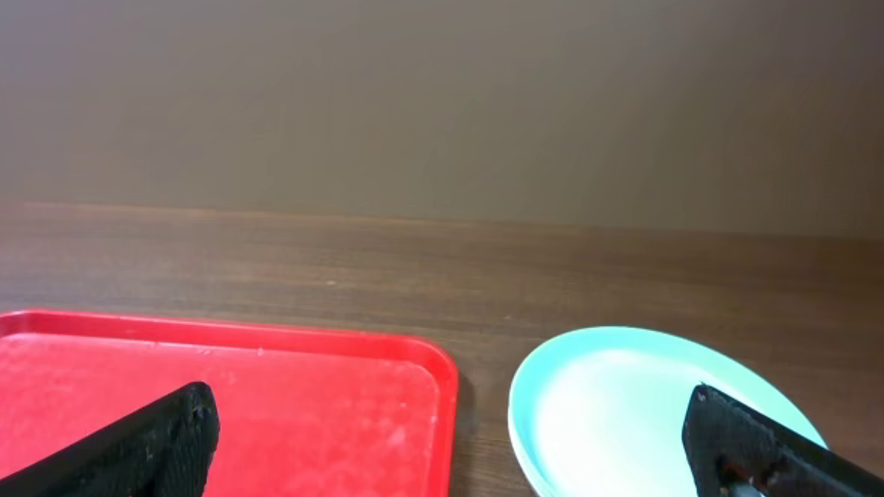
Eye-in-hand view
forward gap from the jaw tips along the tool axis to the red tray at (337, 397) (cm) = 19.2
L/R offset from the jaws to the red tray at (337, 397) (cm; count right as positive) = -8.2
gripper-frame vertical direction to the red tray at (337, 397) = down
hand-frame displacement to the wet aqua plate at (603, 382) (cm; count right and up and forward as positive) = (+11.1, -18.1, +20.7)
